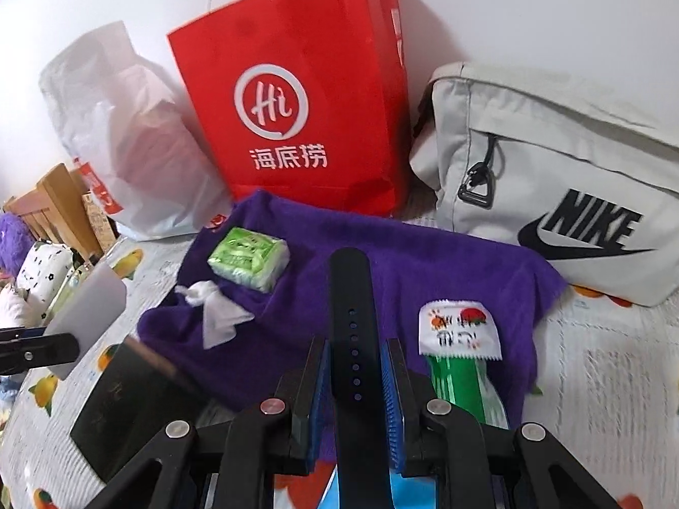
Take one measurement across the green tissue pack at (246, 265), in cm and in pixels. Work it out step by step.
Actual size: about 5.8 cm
Edges: (240, 285), (258, 232)
Apparent size = sqrt((258 - 240)^2 + (285 - 232)^2) = 56 px
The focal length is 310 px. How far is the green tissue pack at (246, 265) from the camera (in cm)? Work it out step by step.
Depth = focal length * actual size / apparent size = 310 * 5.8 / 56 = 32.1 cm
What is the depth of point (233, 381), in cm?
22.6
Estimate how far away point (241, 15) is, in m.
0.205
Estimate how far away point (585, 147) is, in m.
0.192
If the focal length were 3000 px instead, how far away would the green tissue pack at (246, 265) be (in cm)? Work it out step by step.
Depth = focal length * actual size / apparent size = 3000 * 5.8 / 56 = 310.7 cm
